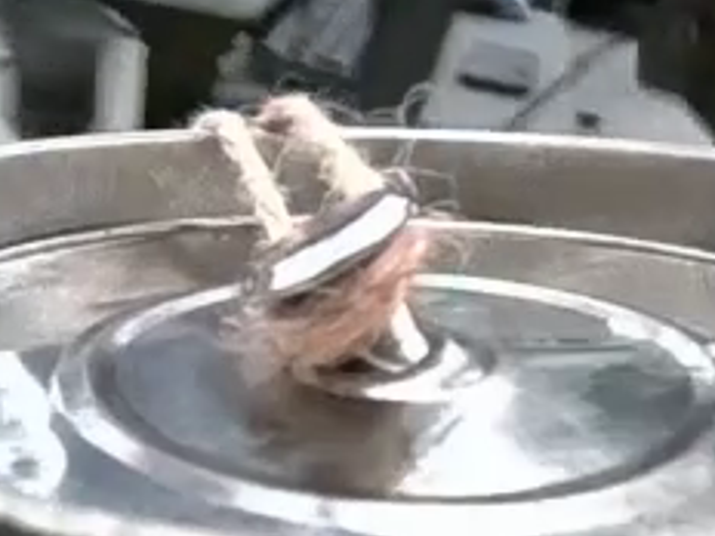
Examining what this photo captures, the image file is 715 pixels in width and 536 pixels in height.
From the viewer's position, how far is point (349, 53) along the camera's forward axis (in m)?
1.046

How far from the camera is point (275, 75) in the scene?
38.70 inches

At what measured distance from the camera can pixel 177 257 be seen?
0.120m

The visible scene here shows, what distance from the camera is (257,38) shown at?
0.994 meters

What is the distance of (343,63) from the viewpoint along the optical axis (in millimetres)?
1008

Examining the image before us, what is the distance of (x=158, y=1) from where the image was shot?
3.107 ft

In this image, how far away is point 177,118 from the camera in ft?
3.248

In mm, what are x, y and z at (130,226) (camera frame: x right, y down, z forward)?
(-28, -5, 121)

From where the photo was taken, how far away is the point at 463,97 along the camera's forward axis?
1.156 m

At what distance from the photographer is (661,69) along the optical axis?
0.661 ft
